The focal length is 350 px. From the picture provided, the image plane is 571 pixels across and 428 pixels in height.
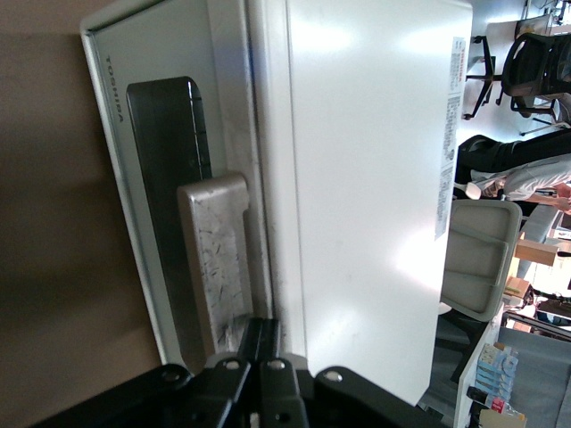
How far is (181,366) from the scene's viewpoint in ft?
0.35

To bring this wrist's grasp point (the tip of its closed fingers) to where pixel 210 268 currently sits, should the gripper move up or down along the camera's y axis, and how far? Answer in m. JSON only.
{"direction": "up", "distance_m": 0.031}

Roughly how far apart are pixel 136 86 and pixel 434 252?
248 mm

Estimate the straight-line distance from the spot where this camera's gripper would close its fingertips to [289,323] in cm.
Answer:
1.1

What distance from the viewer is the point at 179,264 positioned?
0.23 m

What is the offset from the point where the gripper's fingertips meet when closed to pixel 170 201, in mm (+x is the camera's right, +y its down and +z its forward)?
(-63, -62, 55)

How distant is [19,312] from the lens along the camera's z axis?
10.07 inches

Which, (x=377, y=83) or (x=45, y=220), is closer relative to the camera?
(x=377, y=83)

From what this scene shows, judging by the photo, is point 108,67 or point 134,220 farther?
point 134,220

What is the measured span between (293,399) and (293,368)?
0.095 ft

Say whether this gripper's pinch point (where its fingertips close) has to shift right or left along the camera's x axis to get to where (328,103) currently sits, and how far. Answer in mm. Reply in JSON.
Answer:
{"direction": "right", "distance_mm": 27}

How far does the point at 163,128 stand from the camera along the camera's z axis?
0.19 meters

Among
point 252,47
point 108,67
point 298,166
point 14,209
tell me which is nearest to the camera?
point 252,47

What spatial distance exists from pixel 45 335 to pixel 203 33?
0.885ft

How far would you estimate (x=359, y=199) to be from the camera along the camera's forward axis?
18.1 cm

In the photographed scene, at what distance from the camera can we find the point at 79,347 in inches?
11.52

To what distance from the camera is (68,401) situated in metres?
0.29

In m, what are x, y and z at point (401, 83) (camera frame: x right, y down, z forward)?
(0.062, -0.073, 0.189)

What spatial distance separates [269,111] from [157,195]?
0.12m

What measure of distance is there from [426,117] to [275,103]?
132mm

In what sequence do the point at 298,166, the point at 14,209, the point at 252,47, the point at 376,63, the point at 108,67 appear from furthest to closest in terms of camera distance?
the point at 14,209 > the point at 108,67 > the point at 376,63 > the point at 298,166 > the point at 252,47

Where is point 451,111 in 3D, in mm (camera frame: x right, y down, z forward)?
(117, -74, 247)

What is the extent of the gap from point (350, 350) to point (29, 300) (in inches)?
9.46

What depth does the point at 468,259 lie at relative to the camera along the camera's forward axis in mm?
1405

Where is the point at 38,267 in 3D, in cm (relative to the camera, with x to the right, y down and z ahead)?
(-19.1, 4.1, 25.9)

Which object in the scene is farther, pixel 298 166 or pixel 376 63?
pixel 376 63

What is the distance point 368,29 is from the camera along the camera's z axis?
0.16 metres
